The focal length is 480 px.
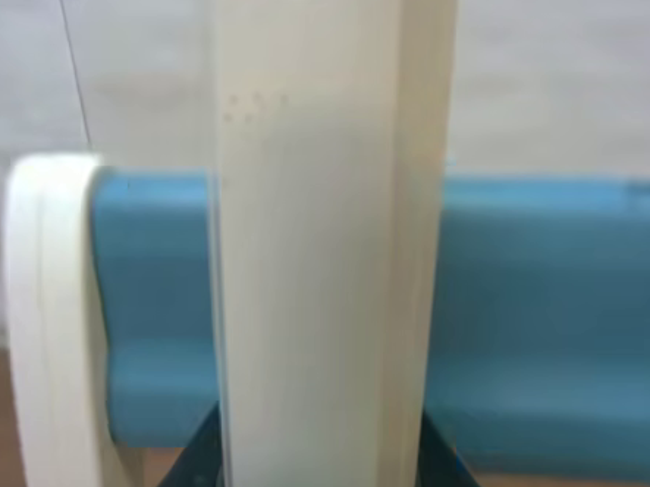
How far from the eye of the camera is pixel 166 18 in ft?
1.13

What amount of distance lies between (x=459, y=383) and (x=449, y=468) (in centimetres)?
3.0

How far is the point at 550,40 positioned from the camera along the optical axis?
0.34 meters

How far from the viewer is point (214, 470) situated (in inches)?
2.52

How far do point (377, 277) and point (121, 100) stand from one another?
0.38 metres

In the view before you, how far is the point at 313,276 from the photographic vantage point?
0.05m

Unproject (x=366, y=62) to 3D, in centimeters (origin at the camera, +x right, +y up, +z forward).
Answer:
(0.4, 1.8, 4.8)

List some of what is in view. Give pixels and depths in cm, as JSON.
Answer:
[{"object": "cream pipette", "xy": [319, 229], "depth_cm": 5.0}]

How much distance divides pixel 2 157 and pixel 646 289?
1.481ft

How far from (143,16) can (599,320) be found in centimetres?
36.2

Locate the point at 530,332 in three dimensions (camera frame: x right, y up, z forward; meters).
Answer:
(0.038, -0.017, 0.091)

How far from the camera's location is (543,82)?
1.158ft

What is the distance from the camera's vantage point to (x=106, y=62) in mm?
358

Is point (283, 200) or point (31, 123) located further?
point (31, 123)

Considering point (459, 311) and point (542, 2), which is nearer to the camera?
point (459, 311)

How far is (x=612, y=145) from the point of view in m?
0.37

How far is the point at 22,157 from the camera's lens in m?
0.39

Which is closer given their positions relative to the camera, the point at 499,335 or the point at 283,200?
the point at 283,200
